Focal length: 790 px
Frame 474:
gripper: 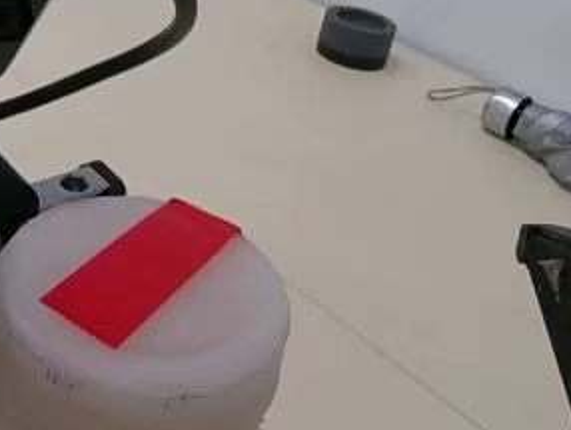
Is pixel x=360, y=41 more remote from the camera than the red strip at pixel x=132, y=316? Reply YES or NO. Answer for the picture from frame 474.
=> YES
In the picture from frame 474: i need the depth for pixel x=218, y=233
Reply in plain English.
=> Roughly 0.113 m.
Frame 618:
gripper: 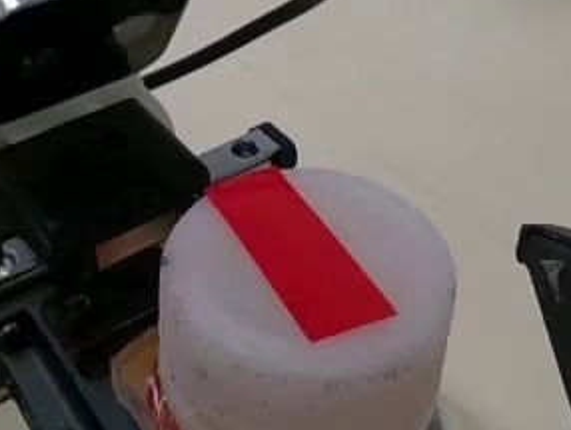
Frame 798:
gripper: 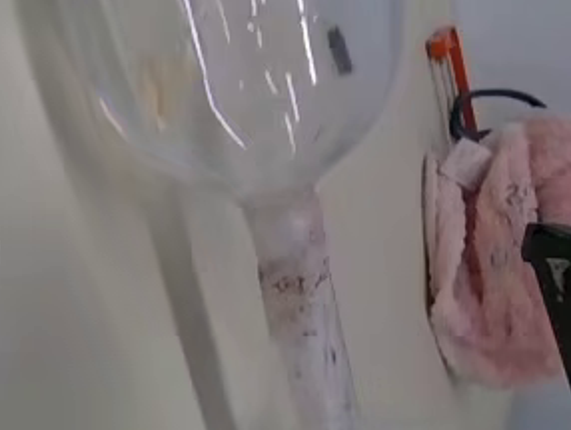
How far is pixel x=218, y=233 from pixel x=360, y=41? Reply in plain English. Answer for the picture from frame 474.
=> Roughly 0.550 m.
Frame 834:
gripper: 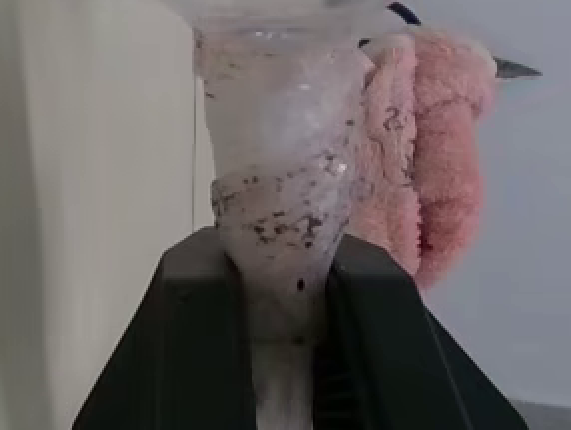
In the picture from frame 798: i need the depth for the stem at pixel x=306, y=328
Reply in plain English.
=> That's 0.171 m.
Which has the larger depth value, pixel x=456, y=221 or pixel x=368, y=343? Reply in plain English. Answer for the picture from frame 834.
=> I think pixel x=456, y=221.
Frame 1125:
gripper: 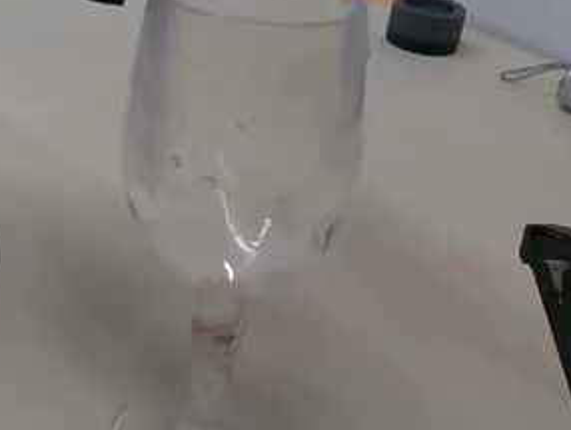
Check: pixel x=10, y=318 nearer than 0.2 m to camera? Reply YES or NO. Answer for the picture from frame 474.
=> YES
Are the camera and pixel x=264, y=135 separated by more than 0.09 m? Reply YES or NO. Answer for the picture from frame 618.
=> YES
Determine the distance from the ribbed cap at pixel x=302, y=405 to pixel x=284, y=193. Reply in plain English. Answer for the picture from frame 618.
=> ~0.031 m
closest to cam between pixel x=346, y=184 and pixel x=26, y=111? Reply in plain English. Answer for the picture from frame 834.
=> pixel x=346, y=184
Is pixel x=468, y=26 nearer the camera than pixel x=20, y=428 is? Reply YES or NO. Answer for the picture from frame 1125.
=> NO
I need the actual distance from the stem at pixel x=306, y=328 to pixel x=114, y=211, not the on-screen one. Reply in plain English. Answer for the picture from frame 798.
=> 0.048 m
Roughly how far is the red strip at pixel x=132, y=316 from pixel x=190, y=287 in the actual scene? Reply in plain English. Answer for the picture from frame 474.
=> The distance is about 0.010 m.
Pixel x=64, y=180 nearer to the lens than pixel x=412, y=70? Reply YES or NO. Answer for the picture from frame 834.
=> YES
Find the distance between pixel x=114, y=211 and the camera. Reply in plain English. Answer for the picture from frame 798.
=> The camera is 0.166 m from pixel x=114, y=211.
